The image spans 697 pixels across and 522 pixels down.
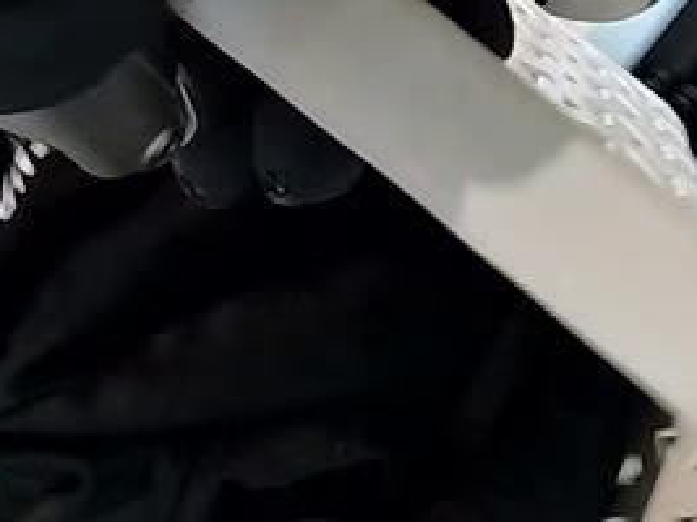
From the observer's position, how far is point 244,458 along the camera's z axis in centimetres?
19.7

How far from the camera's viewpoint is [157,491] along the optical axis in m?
0.204

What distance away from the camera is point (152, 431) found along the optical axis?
206 millimetres

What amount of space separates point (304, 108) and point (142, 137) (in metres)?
0.022

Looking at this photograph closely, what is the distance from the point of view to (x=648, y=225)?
96 millimetres

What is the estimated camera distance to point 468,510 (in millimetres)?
174

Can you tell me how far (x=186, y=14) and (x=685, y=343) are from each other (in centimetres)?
6.8

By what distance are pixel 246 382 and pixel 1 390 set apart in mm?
64

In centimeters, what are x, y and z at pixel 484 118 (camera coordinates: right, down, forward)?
(1.6, -1.6, 9.3)

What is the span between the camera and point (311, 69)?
89mm

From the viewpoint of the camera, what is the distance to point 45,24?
0.226 ft

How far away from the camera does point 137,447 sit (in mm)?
208

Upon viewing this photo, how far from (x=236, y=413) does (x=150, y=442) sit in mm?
24

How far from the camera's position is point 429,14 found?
0.299 feet

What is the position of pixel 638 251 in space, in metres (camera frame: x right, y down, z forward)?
(0.034, -0.001, 0.096)

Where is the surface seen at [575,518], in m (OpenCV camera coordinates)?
(0.044, 0.049, 0.165)

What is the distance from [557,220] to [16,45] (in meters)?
0.061
